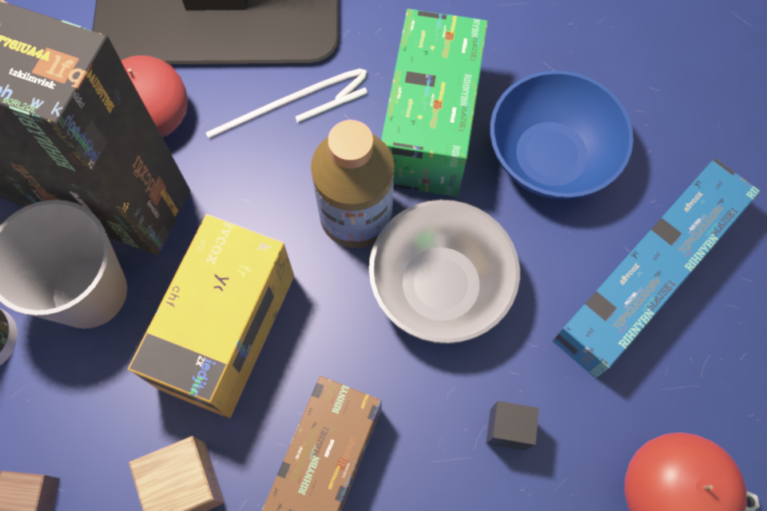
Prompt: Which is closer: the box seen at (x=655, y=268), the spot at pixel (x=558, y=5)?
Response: The box seen at (x=655, y=268).

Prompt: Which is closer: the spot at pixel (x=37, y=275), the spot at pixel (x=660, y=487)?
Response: The spot at pixel (x=660, y=487).

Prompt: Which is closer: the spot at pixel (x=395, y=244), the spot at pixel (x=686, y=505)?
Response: The spot at pixel (x=686, y=505).

